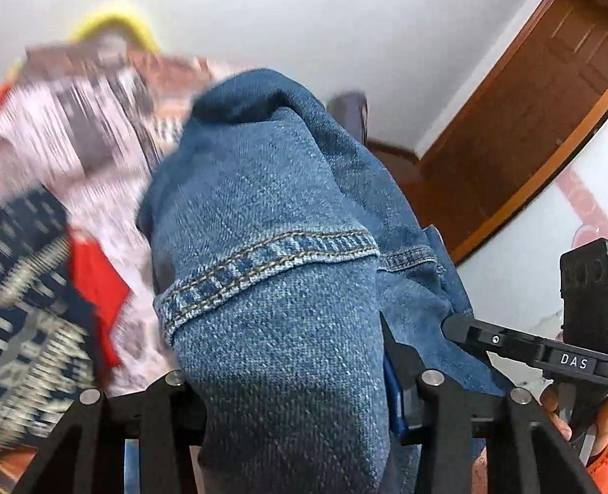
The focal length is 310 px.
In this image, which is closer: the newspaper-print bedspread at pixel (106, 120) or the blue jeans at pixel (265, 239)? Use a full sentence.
Measured from the camera, the closer of the newspaper-print bedspread at pixel (106, 120) and the blue jeans at pixel (265, 239) is the blue jeans.
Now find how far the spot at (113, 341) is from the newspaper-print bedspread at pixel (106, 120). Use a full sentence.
From the newspaper-print bedspread at pixel (106, 120) to the spot at (113, 341) it is 33.9cm.
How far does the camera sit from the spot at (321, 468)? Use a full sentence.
The camera is separated from the spot at (321, 468) by 6.3cm.
